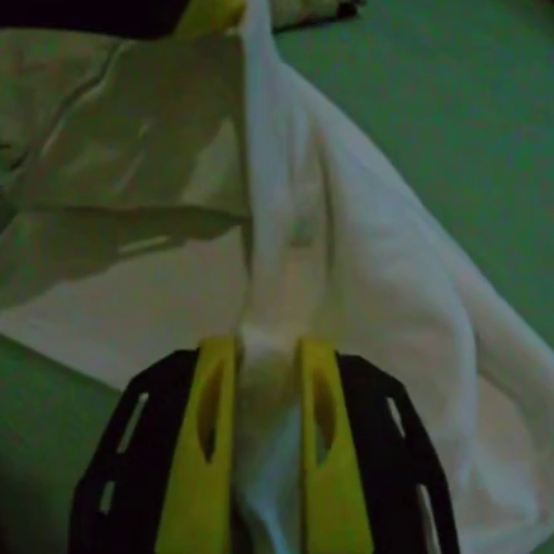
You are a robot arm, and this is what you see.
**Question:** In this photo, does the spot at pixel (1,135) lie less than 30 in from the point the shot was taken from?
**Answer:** Yes

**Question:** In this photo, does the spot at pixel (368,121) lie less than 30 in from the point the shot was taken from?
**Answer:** Yes

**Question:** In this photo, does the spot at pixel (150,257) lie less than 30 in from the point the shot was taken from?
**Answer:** Yes

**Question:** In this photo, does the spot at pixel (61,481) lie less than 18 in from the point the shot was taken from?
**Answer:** Yes

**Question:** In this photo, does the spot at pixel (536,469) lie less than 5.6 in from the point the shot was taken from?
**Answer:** No

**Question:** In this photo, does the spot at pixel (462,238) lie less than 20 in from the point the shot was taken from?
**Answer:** Yes

